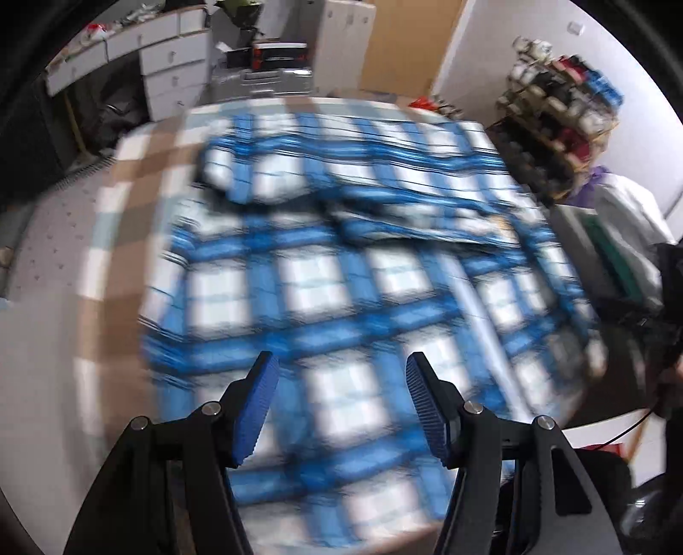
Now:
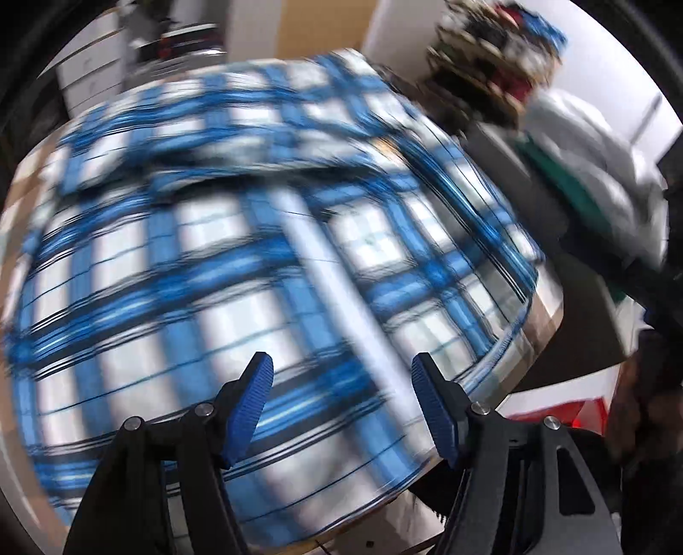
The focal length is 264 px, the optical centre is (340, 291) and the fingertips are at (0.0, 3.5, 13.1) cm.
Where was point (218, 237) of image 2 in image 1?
[408, 286]
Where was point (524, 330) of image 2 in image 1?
[583, 378]
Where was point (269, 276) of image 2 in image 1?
[448, 325]
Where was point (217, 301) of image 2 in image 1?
[416, 339]
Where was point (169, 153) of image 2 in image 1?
[361, 200]
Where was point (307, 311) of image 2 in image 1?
[472, 352]
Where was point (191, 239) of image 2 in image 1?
[386, 284]
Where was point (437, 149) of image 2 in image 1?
[539, 231]
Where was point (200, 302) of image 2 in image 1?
[402, 337]
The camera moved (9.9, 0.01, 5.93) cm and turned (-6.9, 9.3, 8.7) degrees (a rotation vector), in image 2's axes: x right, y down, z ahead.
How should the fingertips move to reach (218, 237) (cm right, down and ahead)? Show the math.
Same point in image 1: (408, 286)
Lens distortion: too large to triangulate
Depth by eye ≈ 15.7 cm
Right of the camera ≈ -7.9 cm
Down from the camera ≈ -3.6 cm
From the fingertips = (right, down, depth) − fingertips = (-7.9, -3.6, 15.7) − (0.0, 3.5, 13.1) = (-7.9, -7.1, 2.6) cm
Is that point where the fingertips would close? no
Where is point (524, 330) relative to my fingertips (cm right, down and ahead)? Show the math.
Same point in image 1: (583, 378)
Lens distortion: too large to triangulate
Depth by eye ≈ 18.9 cm
Right of the camera ≈ 16.2 cm
Down from the camera ≈ 3.4 cm
From the fingertips = (right, down, depth) − fingertips = (16.2, 3.4, 18.9) − (0.0, 3.5, 13.1) = (16.2, -0.1, 5.8) cm
Is that point where the fingertips would close? no
